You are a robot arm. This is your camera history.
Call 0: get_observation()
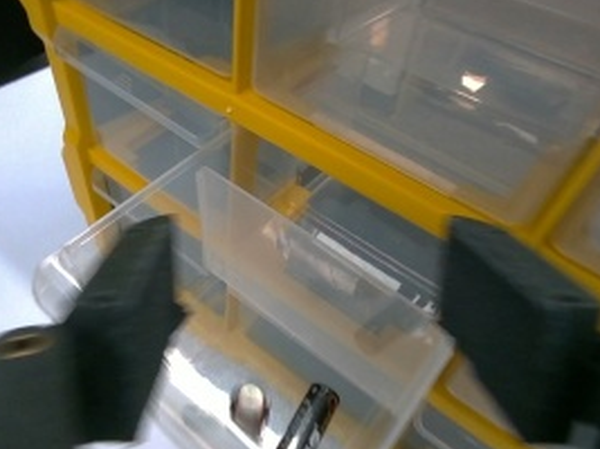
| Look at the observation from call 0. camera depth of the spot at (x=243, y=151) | 8.4 in |
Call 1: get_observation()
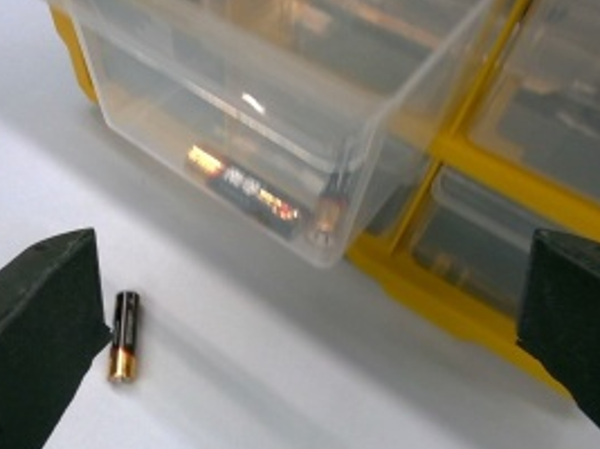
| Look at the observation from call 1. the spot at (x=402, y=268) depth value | 11.2 in |
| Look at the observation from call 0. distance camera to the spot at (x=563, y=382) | 3.0 in |
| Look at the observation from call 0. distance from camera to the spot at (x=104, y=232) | 6.6 in |
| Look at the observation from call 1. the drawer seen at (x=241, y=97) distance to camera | 4.7 in |
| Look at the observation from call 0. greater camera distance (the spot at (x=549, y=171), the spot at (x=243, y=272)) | the spot at (x=243, y=272) |
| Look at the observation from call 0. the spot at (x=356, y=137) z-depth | 7.0 in |
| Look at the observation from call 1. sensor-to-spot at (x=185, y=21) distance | 4.5 in |
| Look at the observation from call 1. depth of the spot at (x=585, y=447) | 10.2 in |
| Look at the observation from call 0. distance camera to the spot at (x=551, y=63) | 5.0 in |
